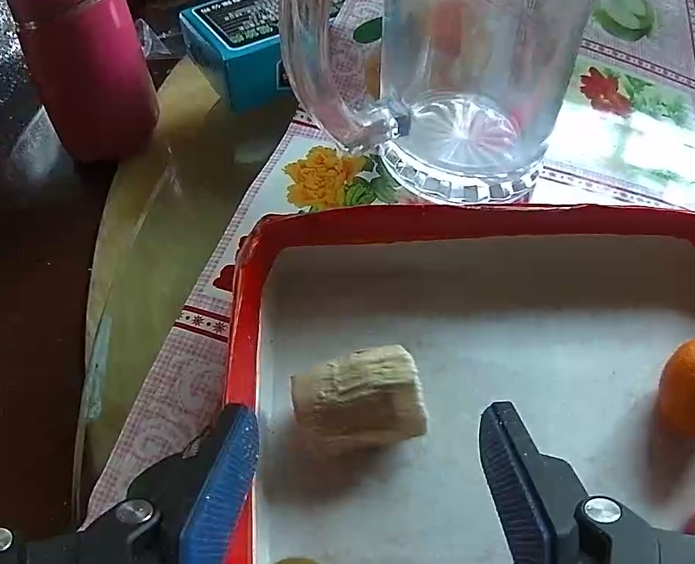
[request] I'd like to know which is nearer the camera: pixel (611,123) or pixel (576,10).
[reply] The closer one is pixel (576,10).
[request] So how far away from us is pixel (106,356) in this picture?
[reply] Around 18.2 centimetres.
[request] Guess how far pixel (435,468) is from the lens.
[reply] It's 14.9 centimetres away.
[request] What distance separates pixel (493,541) from the camera?
[reply] Roughly 13.5 centimetres from the viewpoint.
[request] Depth to pixel (320,213), please.
[reply] Approximately 17.0 centimetres.
[request] For this image, is pixel (393,444) less than 33 centimetres away from the camera? Return a boolean.
[reply] True
